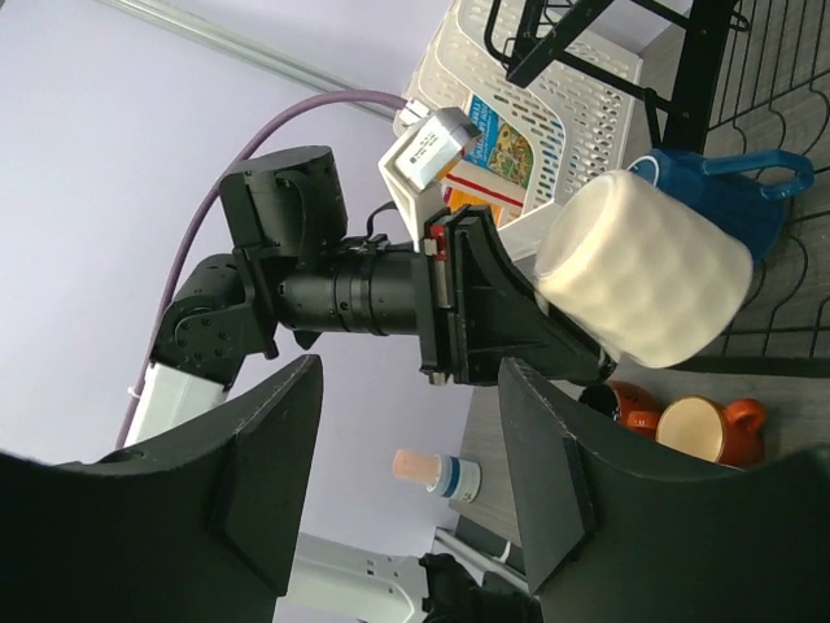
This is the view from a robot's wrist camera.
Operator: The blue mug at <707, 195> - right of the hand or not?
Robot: yes
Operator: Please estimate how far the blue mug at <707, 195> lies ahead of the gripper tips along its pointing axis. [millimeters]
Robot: 224
